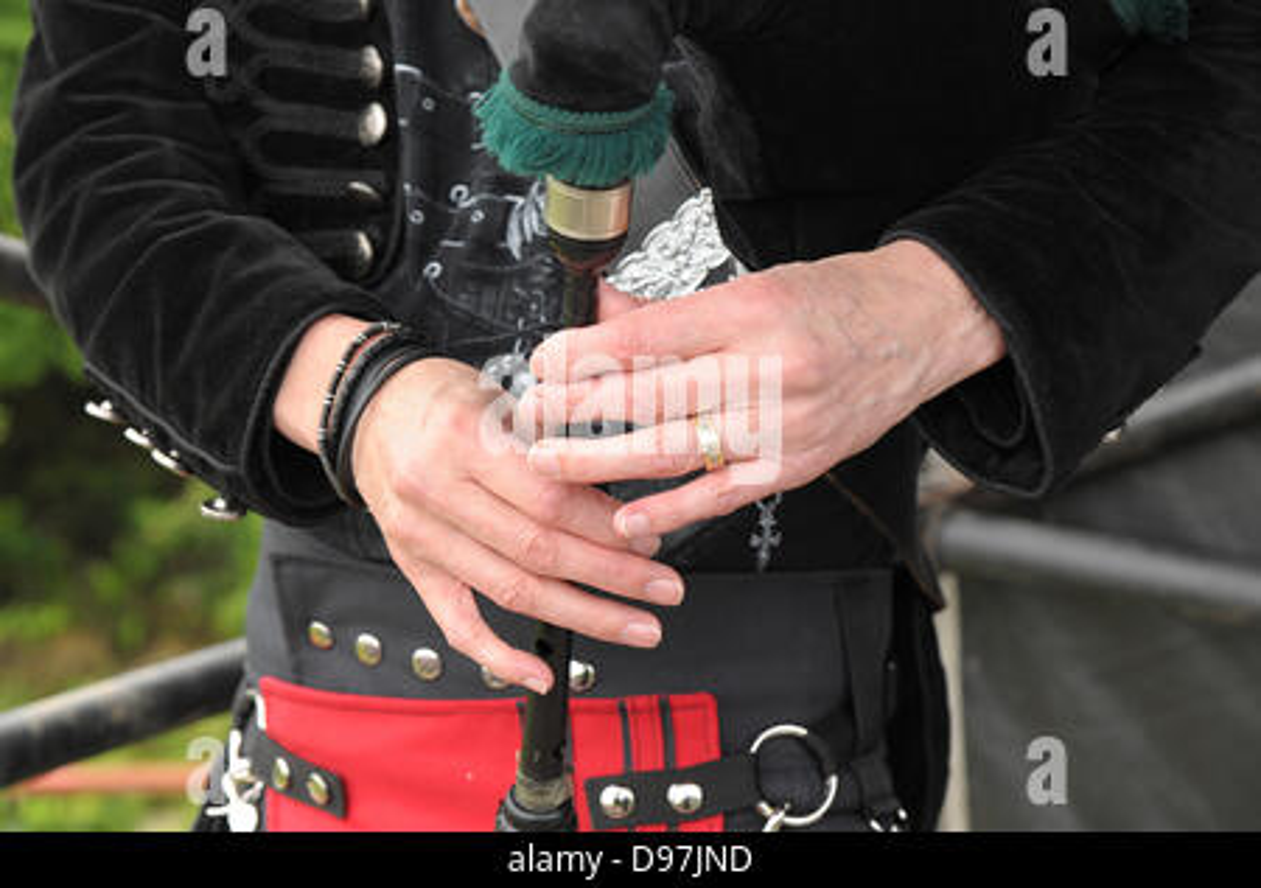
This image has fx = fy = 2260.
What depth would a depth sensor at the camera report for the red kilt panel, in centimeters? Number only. 120
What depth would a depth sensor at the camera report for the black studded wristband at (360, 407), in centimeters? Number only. 106
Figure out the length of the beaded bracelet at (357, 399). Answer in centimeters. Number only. 8
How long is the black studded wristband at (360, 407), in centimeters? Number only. 8
